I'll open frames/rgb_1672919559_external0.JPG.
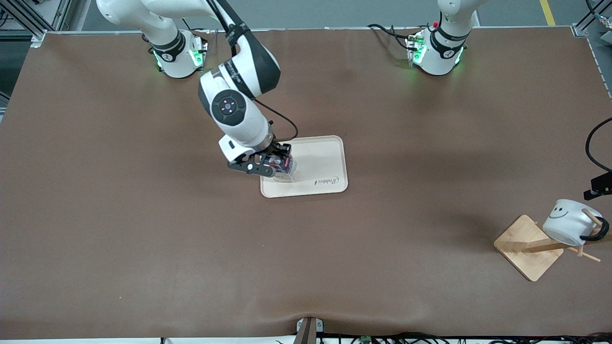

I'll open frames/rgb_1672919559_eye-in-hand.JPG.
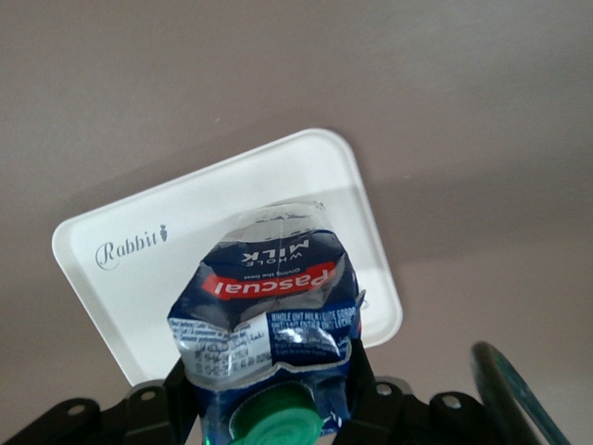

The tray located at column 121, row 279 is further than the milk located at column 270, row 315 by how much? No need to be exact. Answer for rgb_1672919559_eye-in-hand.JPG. 244 millimetres
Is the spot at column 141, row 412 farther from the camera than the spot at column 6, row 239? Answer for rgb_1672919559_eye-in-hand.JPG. no
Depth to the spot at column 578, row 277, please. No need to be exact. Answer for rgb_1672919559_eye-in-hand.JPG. 329 millimetres
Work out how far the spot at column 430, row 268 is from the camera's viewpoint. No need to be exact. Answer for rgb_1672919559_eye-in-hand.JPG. 337 millimetres
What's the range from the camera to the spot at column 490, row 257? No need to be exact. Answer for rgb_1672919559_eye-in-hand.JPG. 329 millimetres
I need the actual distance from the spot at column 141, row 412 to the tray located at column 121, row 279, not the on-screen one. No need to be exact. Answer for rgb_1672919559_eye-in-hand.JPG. 288 millimetres
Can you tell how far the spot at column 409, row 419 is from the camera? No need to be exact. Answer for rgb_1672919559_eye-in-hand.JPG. 105 millimetres
